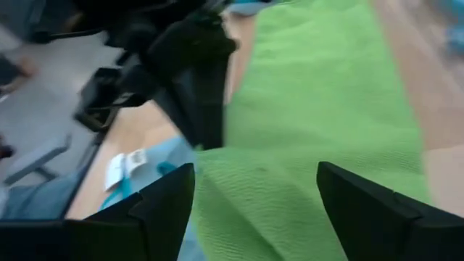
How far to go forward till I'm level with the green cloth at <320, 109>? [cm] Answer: 12.1 centimetres.
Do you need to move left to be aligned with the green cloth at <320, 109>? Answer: Nope.
